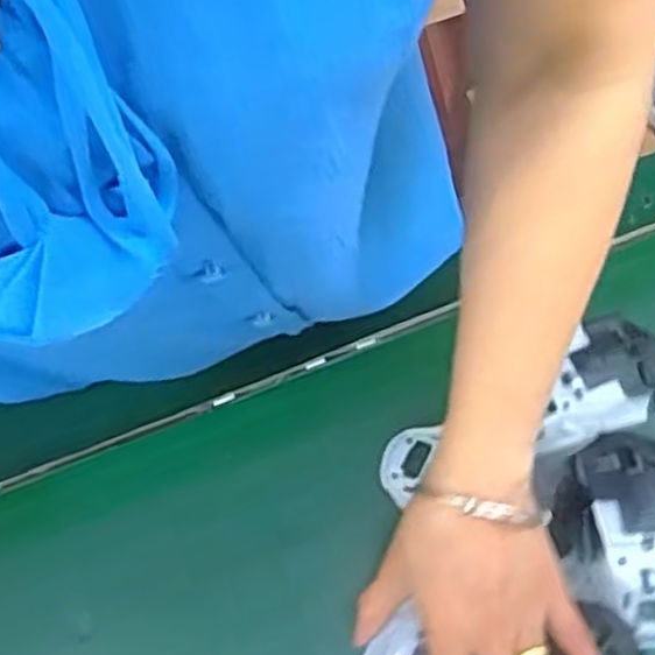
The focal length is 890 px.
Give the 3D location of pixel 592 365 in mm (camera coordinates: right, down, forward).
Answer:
(154, 22, 502)

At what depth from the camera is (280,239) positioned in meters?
0.33

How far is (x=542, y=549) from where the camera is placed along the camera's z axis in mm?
441

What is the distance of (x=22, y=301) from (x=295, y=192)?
0.09 meters

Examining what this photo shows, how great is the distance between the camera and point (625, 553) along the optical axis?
0.47 m

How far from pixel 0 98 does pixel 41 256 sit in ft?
0.16

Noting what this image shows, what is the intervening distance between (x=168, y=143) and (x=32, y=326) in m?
0.07

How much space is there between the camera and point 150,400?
54.5cm

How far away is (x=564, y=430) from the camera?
0.50 meters

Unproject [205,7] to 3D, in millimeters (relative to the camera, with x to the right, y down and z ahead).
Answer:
(-28, -75, 216)

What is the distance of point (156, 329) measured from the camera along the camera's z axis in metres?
0.39

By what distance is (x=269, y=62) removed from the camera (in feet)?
0.76

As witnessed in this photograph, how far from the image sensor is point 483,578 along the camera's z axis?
0.42 m

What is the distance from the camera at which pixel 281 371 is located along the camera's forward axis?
54.9 centimetres

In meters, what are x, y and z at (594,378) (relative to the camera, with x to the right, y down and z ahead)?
(0.155, 0.030, 0.500)

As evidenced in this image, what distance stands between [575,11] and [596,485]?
10.29 inches
